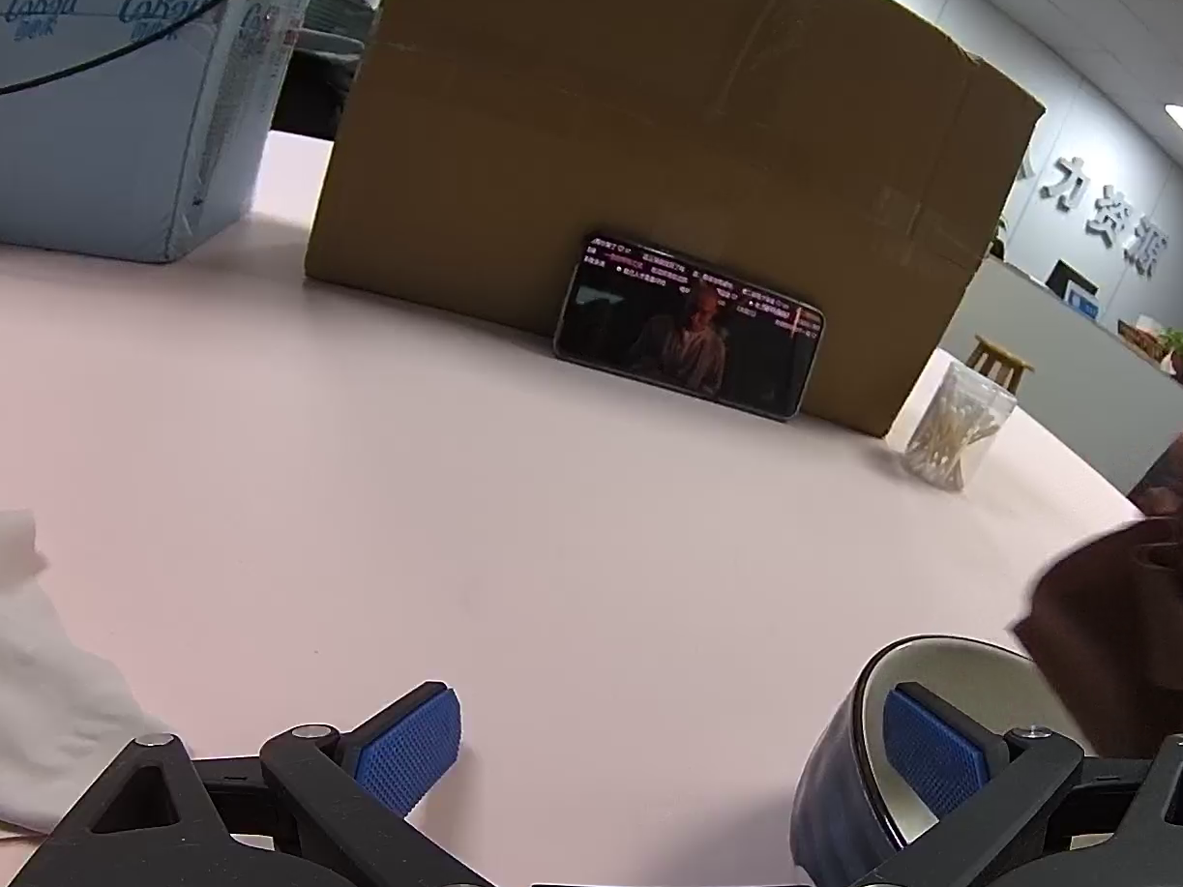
[request] To get the large cardboard box near column 589, row 50 onto the phone, is the required image direction down or up?
a. down
b. up
[reply] a
[request] Does the phone have a width smaller than 40 millimetres?
a. No
b. Yes
[reply] a
